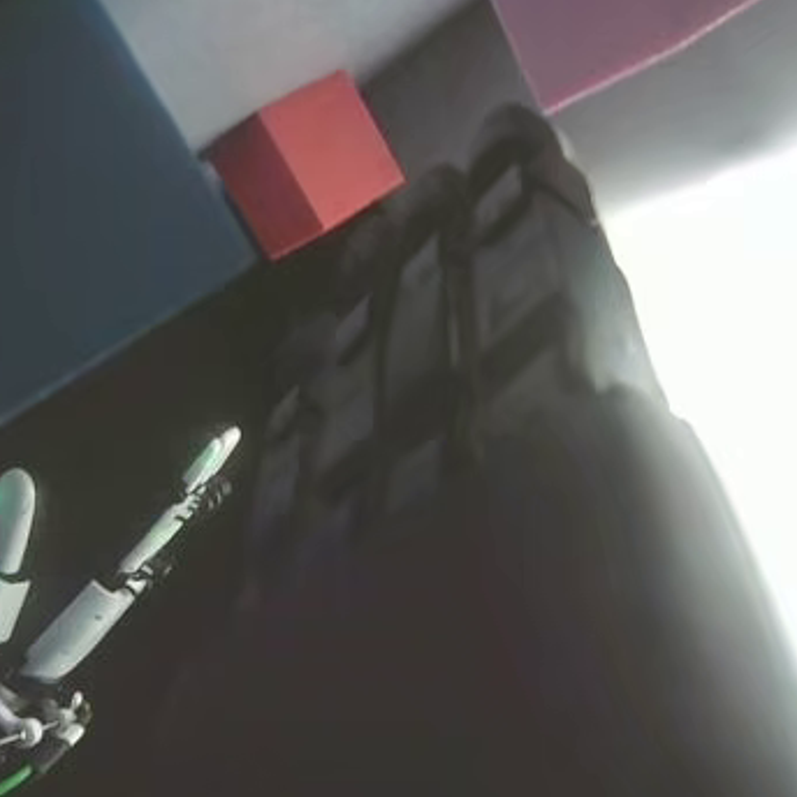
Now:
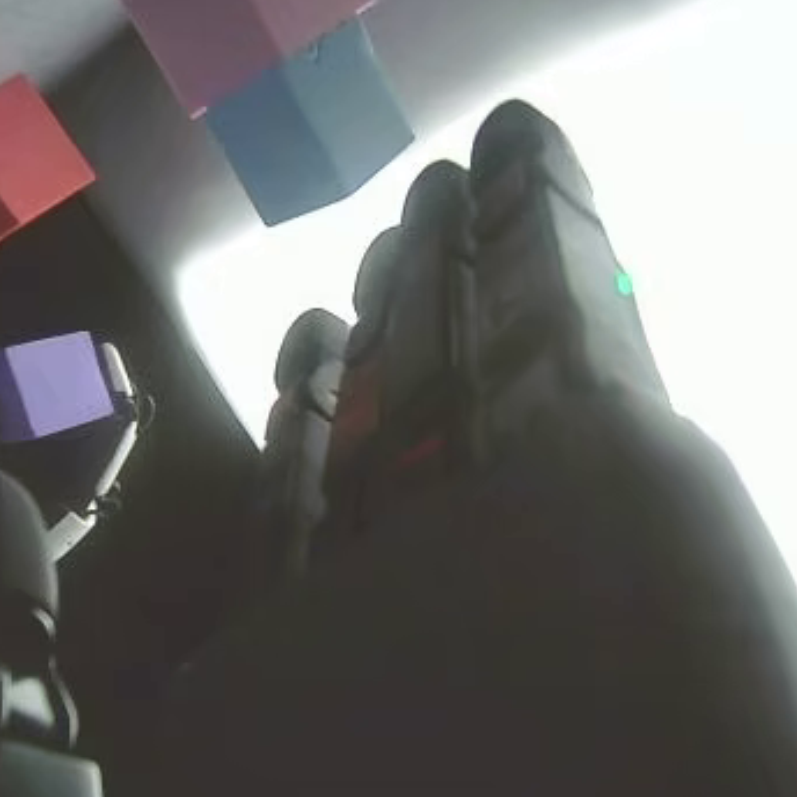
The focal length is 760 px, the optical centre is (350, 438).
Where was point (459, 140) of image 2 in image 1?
out of view
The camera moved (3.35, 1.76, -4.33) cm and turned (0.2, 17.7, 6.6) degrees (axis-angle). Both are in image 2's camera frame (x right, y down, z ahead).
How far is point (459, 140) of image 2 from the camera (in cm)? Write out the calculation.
In image 1: out of view, so can't triangulate
Depth ~ 45.0 cm
